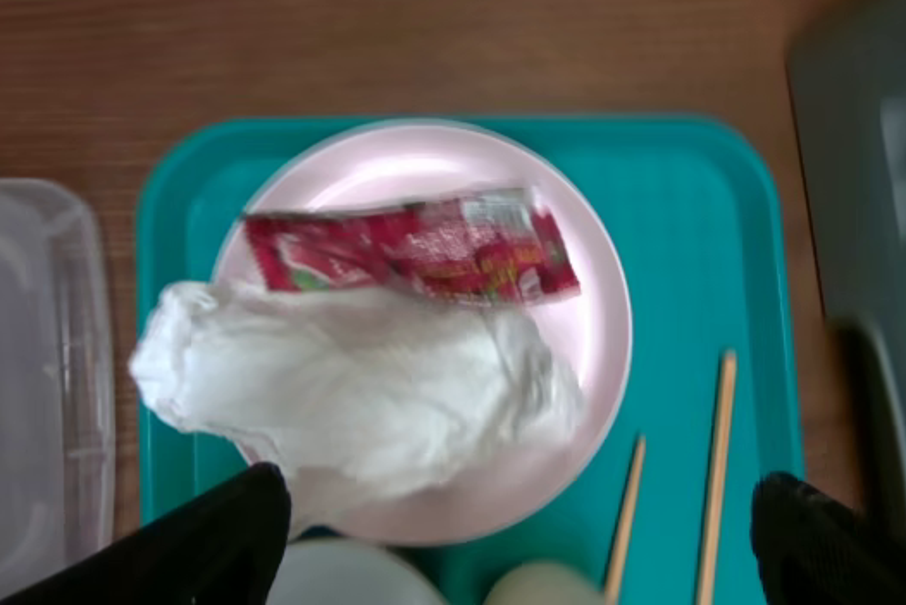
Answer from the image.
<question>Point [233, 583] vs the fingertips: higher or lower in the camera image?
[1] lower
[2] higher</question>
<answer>1</answer>
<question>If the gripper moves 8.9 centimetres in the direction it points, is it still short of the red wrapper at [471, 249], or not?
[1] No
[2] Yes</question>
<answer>2</answer>
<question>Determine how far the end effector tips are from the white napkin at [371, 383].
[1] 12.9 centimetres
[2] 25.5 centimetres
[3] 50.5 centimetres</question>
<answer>1</answer>
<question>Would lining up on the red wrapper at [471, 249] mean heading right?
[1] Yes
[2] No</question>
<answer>2</answer>
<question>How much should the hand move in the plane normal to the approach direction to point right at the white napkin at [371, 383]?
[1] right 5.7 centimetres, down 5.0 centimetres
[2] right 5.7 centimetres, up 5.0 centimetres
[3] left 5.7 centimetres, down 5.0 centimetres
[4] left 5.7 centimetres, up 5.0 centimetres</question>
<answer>3</answer>
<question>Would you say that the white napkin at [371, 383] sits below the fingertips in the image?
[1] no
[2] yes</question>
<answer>1</answer>
